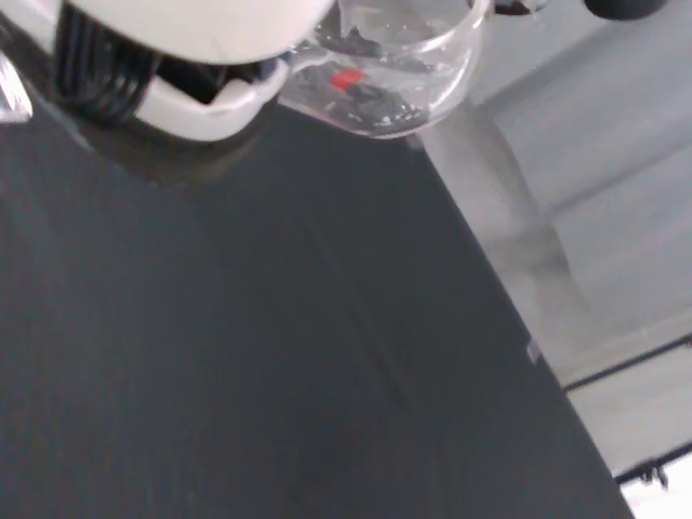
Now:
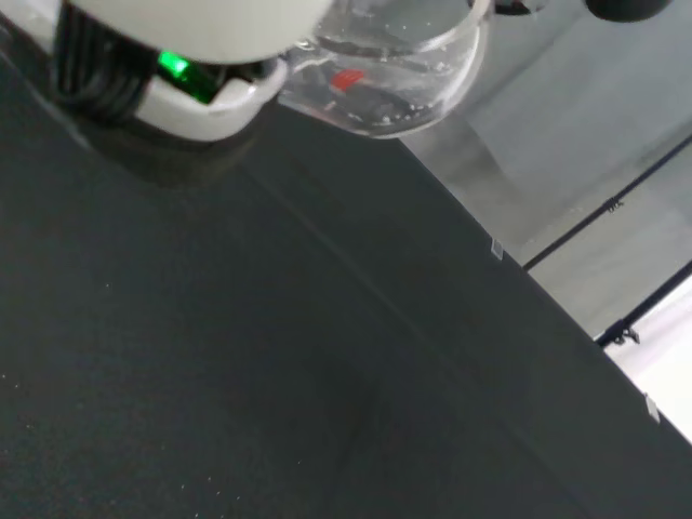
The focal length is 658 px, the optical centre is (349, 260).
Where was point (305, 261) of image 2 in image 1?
[327, 307]
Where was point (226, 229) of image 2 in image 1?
[264, 262]
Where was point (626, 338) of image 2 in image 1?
[654, 479]
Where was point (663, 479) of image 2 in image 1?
out of view
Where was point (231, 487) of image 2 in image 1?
[188, 475]
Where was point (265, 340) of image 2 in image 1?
[264, 364]
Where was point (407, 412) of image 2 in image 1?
[375, 467]
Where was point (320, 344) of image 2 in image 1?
[314, 382]
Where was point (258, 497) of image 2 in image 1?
[209, 492]
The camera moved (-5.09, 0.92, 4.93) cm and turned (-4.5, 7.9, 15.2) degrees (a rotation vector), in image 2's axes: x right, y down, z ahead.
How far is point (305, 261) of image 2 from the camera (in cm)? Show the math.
Same point in image 1: (327, 307)
Lens distortion: small
With the camera's turn undone = (327, 307) rotated by (4.5, -7.9, -15.2) degrees = (243, 272)
Disparity in x = 243 - 305 = -62 px
Pixels from centre = 243 - 349 = -106 px
Depth = (focal length · move right - pixels from centre · move ahead) / disparity = (658 · (-5.09) - (-106) · 4.93) / (-62) = (-3349.22 - (-522.58)) / (-62) = -2826.64 / (-62) = 45.6 cm
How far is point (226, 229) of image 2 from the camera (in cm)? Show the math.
Same point in image 1: (264, 262)
Lens distortion: small
With the camera's turn undone = (264, 262) rotated by (4.5, -7.9, -15.2) degrees = (167, 245)
Disparity in x = 167 - 226 = -59 px
Pixels from centre = 167 - 349 = -182 px
Depth = (focal length · move right - pixels from centre · move ahead) / disparity = (658 · (-5.09) - (-182) · 4.93) / (-59) = (-3349.22 - (-897.26)) / (-59) = -2451.96 / (-59) = 41.6 cm
